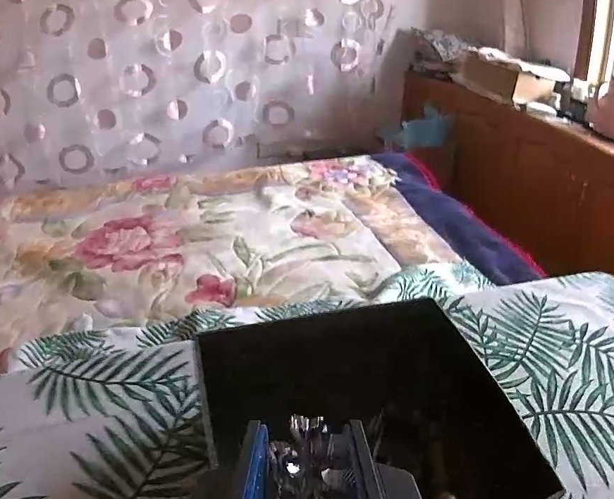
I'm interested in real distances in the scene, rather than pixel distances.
pixel (x=584, y=20) to pixel (x=526, y=397) dist ... 1.9 m
pixel (x=436, y=304) to pixel (x=534, y=142) dist ... 1.5 m
pixel (x=99, y=81) to pixel (x=540, y=153) dist ... 1.7 m
sensor-to-pixel (x=584, y=20) distance ... 1.4 m
camera proximity pixel (x=45, y=84) vs pixel (x=526, y=397) ... Pixel (x=526, y=397)
depth to pixel (x=99, y=81) ... 1.6 m
pixel (x=436, y=304) vs pixel (x=534, y=142) farther ... Pixel (x=534, y=142)
lens-to-pixel (x=540, y=153) distance ... 1.4 m
